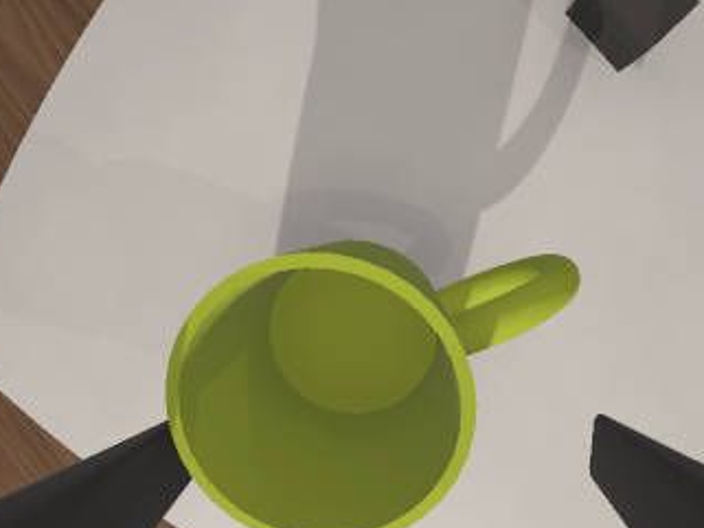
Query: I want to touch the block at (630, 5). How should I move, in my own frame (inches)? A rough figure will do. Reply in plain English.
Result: The move that takes the tool tip to the block at (630, 5), in its own frame, is 3 in right, 5 in up and 1 in forward.
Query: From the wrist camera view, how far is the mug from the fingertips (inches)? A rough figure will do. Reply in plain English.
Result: Distance from the fingertips to the mug: 3 in.
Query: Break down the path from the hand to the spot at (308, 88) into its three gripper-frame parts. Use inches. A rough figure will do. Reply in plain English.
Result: The TCP reaches the spot at (308, 88) after a tool-frame translation of 1 in left, 4 in up and 3 in forward.
